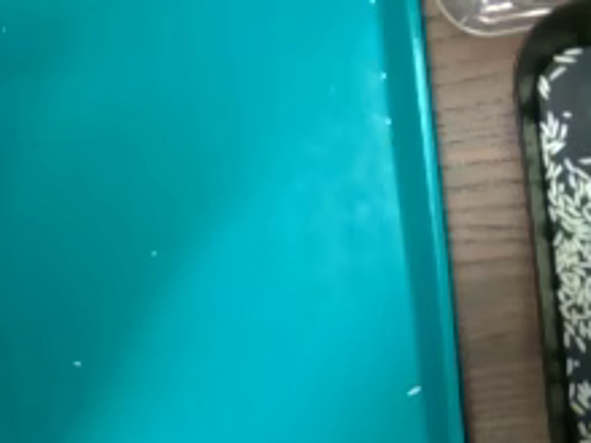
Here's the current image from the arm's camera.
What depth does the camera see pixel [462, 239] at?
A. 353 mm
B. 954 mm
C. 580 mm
A. 353 mm

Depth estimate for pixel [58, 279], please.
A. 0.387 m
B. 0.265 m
A. 0.387 m

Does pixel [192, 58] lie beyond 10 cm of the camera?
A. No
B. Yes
B. Yes

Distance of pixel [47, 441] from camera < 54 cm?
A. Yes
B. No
A. Yes

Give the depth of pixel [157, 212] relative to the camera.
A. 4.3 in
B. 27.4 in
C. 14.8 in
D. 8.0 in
C. 14.8 in

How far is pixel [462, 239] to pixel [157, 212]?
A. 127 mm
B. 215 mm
A. 127 mm

